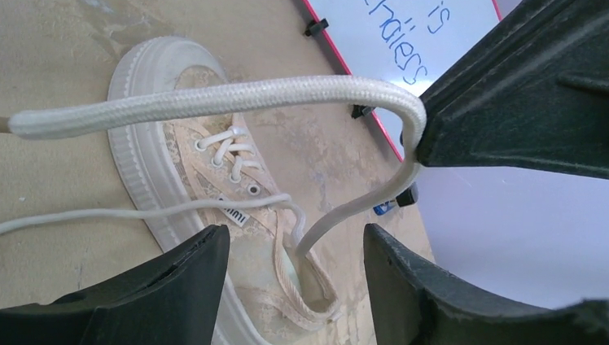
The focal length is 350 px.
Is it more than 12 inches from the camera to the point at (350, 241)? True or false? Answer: True.
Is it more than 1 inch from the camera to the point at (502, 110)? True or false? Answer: True.
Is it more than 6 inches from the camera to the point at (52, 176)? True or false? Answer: True.
